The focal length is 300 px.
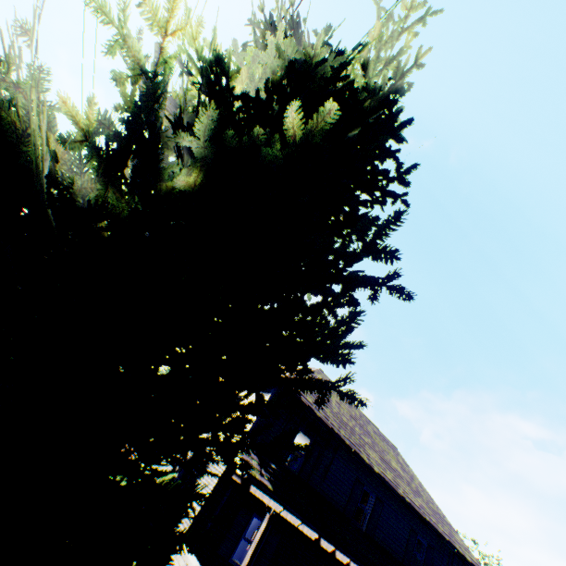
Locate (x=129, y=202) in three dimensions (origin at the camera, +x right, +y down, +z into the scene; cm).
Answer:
(-93, -49, 182)

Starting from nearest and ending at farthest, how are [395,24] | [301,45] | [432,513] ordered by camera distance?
[301,45] < [395,24] < [432,513]

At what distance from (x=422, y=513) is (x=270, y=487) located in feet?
36.6

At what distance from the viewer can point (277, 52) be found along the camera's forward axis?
2191 millimetres

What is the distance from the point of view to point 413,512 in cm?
1582

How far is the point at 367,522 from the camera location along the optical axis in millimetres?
14150

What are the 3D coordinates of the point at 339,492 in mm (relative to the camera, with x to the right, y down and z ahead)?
(2643, 9681, 13665)

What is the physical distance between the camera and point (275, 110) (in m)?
2.32

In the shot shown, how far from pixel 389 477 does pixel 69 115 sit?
1963 centimetres

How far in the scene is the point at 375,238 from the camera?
5.30 feet

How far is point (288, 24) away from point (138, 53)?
2.15m

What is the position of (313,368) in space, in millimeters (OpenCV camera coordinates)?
(2165, 6099, 21068)

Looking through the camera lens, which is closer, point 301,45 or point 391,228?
point 391,228

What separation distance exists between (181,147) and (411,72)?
2.39 metres

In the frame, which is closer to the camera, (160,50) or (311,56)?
(160,50)

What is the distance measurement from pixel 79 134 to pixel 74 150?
0.26ft

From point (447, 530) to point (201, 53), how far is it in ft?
83.9

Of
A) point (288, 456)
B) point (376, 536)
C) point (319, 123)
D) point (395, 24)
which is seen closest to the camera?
point (319, 123)

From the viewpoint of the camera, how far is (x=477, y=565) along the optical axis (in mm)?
18153

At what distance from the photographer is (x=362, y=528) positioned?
1402 centimetres

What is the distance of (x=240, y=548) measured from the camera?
1643 centimetres

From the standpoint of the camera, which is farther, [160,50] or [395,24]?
[395,24]

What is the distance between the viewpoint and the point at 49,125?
139 cm
